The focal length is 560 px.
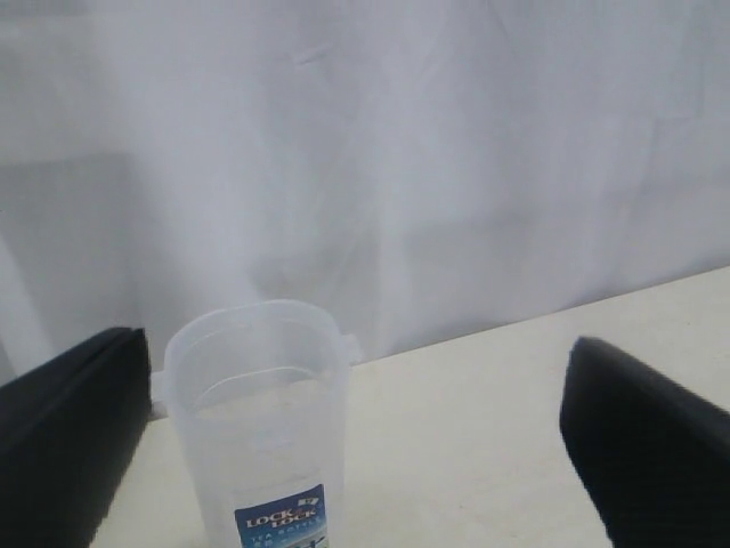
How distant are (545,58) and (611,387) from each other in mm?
378

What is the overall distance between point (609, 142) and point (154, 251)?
0.374m

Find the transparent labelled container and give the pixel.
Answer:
[264,424]

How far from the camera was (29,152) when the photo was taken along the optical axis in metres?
0.306

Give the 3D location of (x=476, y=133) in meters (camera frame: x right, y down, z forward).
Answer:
(0.086, -0.087, 0.425)

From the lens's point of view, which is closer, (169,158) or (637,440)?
(637,440)

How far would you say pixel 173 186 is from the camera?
0.349 meters

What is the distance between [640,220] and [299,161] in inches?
13.72

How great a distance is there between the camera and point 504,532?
353 millimetres

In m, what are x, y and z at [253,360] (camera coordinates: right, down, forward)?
(-0.056, 0.057, 0.287)

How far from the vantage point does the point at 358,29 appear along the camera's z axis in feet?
1.159

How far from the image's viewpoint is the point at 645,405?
0.267 ft

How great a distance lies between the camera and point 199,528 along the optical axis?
357mm

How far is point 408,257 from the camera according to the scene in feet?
1.499

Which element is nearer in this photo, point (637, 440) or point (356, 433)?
point (637, 440)

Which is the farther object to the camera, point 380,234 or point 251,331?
point 380,234

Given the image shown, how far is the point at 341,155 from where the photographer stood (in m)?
0.391

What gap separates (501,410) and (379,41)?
28.7cm
